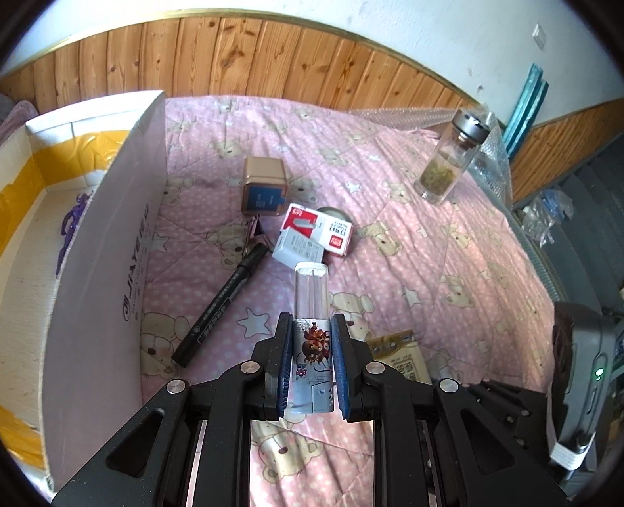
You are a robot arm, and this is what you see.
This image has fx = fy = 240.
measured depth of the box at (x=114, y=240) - 11.2 cm
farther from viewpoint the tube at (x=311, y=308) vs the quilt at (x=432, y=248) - the quilt
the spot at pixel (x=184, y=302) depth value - 18.4 cm
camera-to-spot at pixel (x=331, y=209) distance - 29.7 cm
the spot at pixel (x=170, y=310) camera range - 17.6 cm
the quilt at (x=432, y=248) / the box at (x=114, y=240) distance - 36.0 cm
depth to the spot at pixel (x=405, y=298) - 25.5 cm
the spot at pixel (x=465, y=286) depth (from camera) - 30.0 cm
